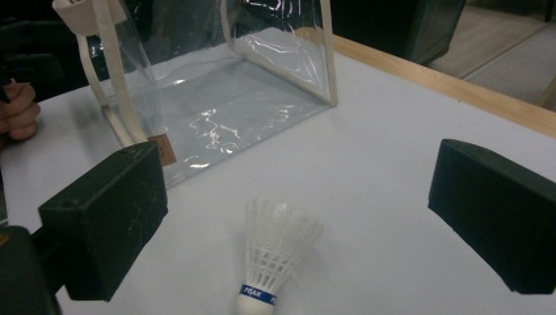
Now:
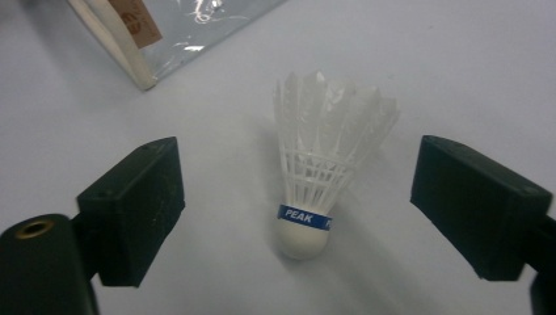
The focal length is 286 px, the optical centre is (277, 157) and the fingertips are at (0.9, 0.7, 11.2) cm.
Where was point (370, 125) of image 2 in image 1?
[301, 233]
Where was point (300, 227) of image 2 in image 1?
[252, 301]
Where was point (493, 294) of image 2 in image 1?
out of view
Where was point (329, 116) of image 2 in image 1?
[275, 225]
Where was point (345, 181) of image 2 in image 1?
[286, 269]
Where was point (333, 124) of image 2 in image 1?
[277, 230]
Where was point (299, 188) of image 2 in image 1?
[256, 273]
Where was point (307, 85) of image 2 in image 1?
[264, 206]
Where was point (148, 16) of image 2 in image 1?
[170, 148]
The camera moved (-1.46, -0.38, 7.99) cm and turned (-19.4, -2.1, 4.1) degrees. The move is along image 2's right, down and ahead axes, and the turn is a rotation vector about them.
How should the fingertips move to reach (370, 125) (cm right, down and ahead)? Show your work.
In image 1: (301, 233)
Lens distortion: small
Without the rotation = (301, 233) rotated by (19.4, 2.1, -4.1) degrees = (313, 132)
Disparity in x = 313 - 370 = -57 px
Pixels from centre = 313 - 277 = 36 px
Depth = (focal length * move right - pixels from centre * move ahead) / disparity = (286 * (-1.46) - 36 * 7.99) / (-57) = (-417.56 - 287.64) / (-57) = -705.2 / (-57) = 12.4 cm
Right of the camera = (x - centre x) * depth / focal length = (370 - 277) * 12.4 / 286 = 4.0 cm
Down from the camera = (y - centre y) * depth / focal length = (125 - 157) * 12.4 / 286 = -1.4 cm
Offset = (right, down, depth) - fingertips = (4.0, -1.4, 12.4) - (0.9, 0.7, 11.2) = (3.1, -2.1, 1.2) cm
Would closing now pinch that exact spot? no
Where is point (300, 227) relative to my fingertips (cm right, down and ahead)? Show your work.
In image 1: (252, 301)
Lens distortion: small
Without the rotation = (252, 301) rotated by (19.4, 2.1, -4.1) degrees = (271, 195)
Disparity in y = 195 - 227 = -32 px
Pixels from centre = 195 - 157 = 38 px
Depth = (focal length * move down - pixels from centre * move ahead) / disparity = (286 * (-0.38) - 38 * 7.99) / (-32) = (-108.68 - 303.62) / (-32) = -412.3 / (-32) = 12.9 cm
Right of the camera = (x - centre x) * depth / focal length = (300 - 277) * 12.9 / 286 = 1.0 cm
Down from the camera = (y - centre y) * depth / focal length = (227 - 157) * 12.9 / 286 = 3.2 cm
Offset = (right, down, depth) - fingertips = (1.0, 3.2, 12.9) - (0.9, 0.7, 11.2) = (0.1, 2.5, 1.7) cm
Would closing now pinch that exact spot? no
